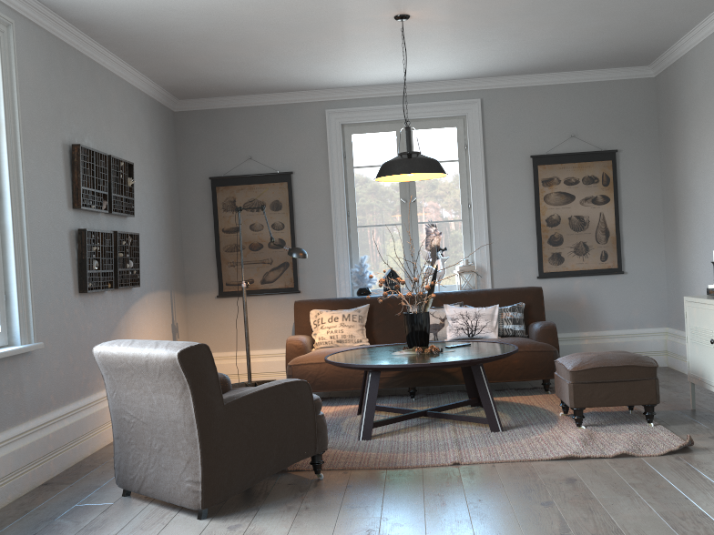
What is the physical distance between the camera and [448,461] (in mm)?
4317

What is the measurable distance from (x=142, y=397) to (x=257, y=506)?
751mm

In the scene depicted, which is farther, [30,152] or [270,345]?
[270,345]

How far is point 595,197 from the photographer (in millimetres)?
7365

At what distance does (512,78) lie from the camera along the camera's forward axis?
7.39 meters

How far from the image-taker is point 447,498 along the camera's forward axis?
3.70 m

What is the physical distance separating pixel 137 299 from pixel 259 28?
2.30 meters

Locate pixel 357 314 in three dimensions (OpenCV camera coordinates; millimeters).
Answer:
(4, 395, 6786)

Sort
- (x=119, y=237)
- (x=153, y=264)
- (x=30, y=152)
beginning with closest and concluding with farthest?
(x=30, y=152)
(x=119, y=237)
(x=153, y=264)

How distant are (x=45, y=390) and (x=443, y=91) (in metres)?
4.48

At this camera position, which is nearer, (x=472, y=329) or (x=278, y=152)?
(x=472, y=329)

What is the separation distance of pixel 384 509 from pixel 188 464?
0.91 meters

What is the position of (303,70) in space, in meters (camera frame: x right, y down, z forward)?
(-0.44, -1.63, 6.73)

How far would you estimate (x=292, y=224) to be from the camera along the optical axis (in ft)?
24.8

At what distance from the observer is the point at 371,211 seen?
7.59 meters

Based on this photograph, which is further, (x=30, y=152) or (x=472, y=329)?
(x=472, y=329)

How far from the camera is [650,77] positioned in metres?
7.37

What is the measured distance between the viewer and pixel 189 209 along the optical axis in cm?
766

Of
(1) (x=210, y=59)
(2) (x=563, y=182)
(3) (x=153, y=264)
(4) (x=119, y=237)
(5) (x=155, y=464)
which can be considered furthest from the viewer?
(2) (x=563, y=182)

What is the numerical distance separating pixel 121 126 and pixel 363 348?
2506 millimetres

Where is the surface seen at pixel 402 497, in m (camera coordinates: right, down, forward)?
(0.21, 1.08, 3.76)

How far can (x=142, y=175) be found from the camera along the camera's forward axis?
6.63 m

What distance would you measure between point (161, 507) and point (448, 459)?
153 centimetres
